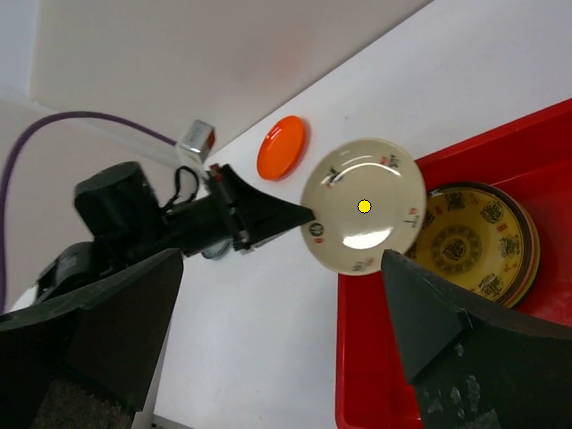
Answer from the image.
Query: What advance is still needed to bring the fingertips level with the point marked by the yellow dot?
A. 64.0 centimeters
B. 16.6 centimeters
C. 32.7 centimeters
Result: B.
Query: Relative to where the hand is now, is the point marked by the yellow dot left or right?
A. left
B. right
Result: B.
